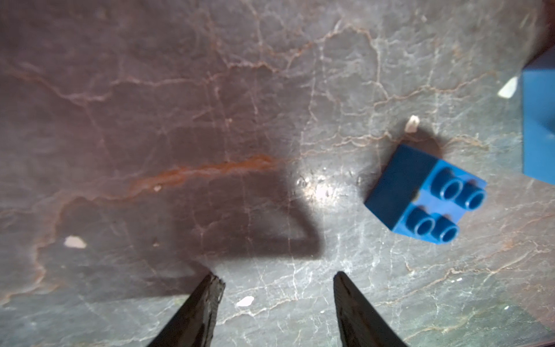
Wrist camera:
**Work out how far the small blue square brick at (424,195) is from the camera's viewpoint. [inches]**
3.0in

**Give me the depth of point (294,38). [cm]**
6.3cm

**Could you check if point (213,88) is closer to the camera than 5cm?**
No

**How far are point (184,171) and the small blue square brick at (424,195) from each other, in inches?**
3.6in

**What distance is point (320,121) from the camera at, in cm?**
7.5cm

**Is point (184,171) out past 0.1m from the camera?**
No

